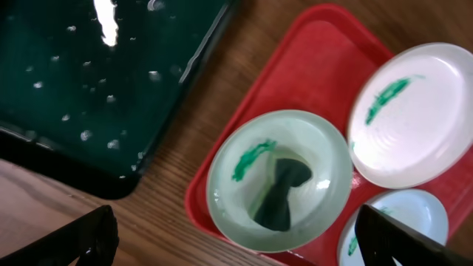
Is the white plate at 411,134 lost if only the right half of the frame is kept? no
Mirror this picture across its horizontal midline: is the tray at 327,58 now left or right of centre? right
